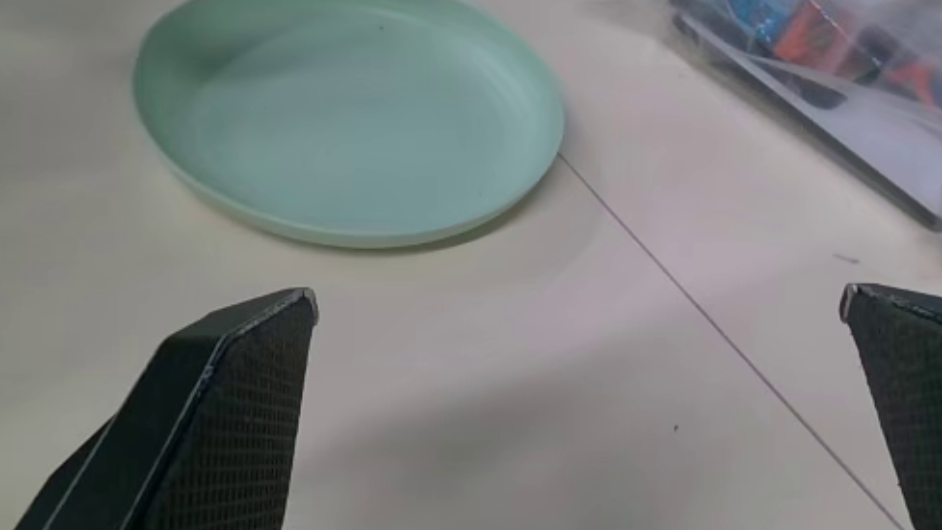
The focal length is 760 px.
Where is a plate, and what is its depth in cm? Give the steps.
Position in the image: (343, 103)
Endpoints: (133, 75), (558, 146)
Apparent span = √((558 - 133)² + (146 - 75)²) = 431 px
True span ≈ 19.5 cm
Distance from the camera = focal length × true span / apparent span = 760 × 19.5 / 431 = 34.4 cm
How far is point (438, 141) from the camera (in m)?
0.36
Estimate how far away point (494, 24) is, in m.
0.43
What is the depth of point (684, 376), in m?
0.30
